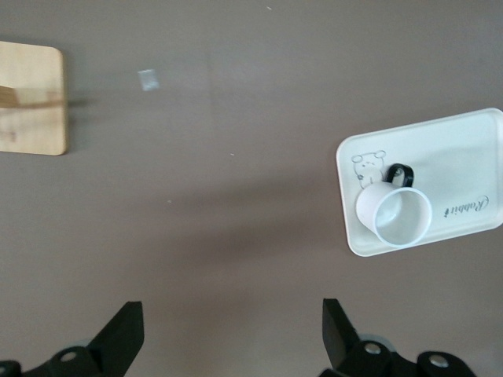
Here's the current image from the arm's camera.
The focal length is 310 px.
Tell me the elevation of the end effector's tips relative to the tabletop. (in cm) 35.6 cm
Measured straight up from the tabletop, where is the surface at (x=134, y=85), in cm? 0.0 cm
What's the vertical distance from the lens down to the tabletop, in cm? 50.5 cm
